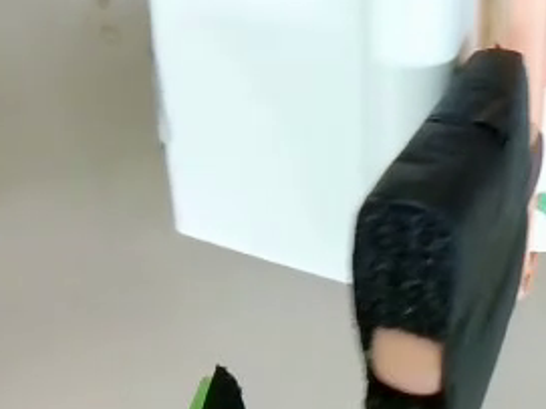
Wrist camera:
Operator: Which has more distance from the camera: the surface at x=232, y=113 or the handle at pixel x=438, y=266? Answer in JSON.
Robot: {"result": "surface at x=232, y=113"}
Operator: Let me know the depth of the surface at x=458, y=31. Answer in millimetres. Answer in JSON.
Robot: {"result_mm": 174}
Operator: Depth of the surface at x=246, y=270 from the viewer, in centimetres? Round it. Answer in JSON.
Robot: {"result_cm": 30}
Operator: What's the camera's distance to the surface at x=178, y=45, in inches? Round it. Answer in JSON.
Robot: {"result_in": 9}
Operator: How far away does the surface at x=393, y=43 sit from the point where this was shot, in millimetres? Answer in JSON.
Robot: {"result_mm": 174}
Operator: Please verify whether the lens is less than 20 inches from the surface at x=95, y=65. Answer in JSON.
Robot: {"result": true}
